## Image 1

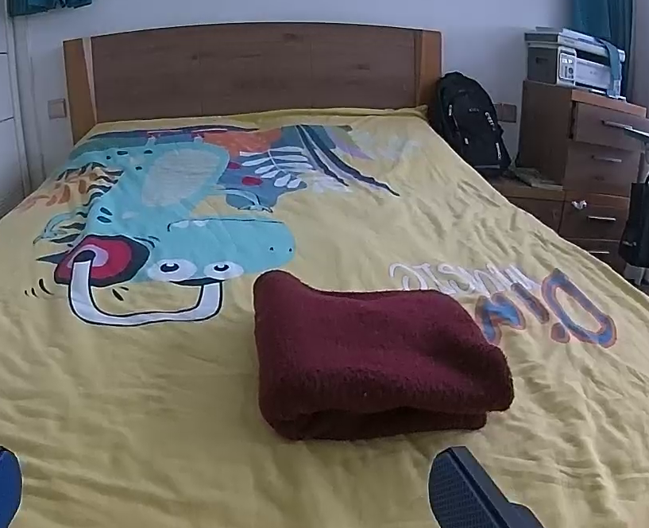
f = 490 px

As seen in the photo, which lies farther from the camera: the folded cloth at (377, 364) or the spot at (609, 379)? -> the spot at (609, 379)
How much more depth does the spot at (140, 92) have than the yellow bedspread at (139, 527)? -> Around 142.6 cm, I think.
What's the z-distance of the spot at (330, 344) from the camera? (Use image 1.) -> About 46.1 cm from the camera.
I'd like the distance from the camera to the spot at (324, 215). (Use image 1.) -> The depth is 105.8 cm.
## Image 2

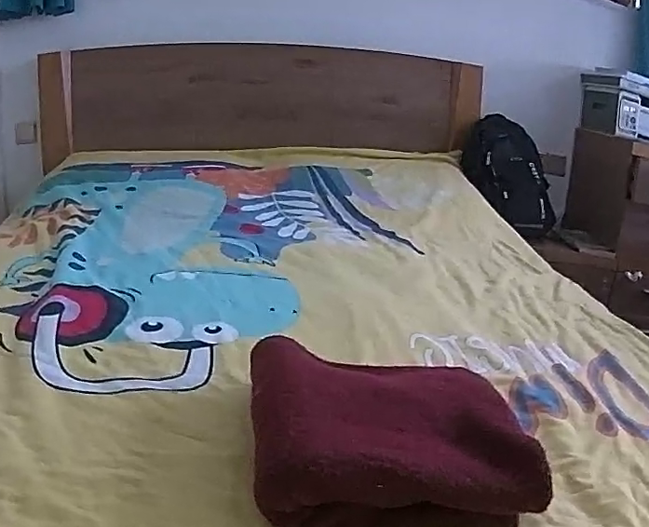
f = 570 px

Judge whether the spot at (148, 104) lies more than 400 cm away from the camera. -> No.
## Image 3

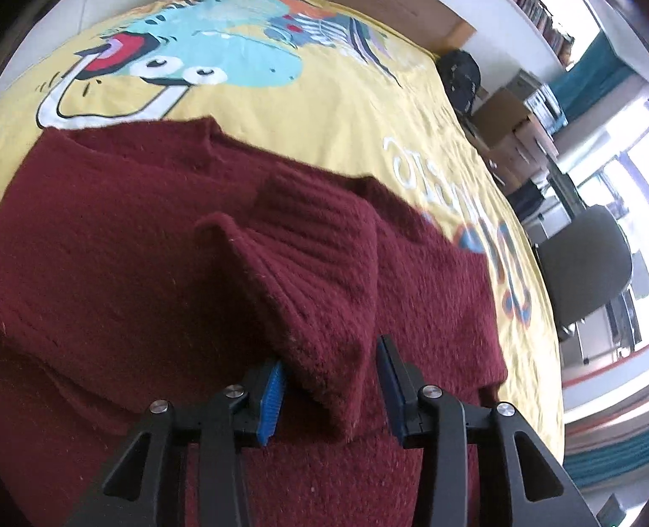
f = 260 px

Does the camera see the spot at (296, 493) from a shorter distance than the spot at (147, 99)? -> Yes.
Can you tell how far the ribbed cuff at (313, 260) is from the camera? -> 13.2 cm, roughly.
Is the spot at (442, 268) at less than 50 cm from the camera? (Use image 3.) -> Yes.
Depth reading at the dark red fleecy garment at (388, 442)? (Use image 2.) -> It's about 44.1 cm away.
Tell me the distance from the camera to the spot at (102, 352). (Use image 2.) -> 68.4 cm from the camera.
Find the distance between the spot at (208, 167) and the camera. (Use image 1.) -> 136.6 cm from the camera.
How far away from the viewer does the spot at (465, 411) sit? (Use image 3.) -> Around 6.2 cm.
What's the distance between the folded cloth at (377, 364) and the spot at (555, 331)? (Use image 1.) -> My estimate is 34.6 cm.
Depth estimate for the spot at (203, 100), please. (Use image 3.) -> The spot at (203, 100) sits about 24.5 cm away.
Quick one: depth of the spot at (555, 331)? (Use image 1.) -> It's about 64.0 cm away.
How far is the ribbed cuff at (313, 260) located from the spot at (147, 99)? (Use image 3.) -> Looks like 30.0 cm.
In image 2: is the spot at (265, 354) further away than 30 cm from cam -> Yes.
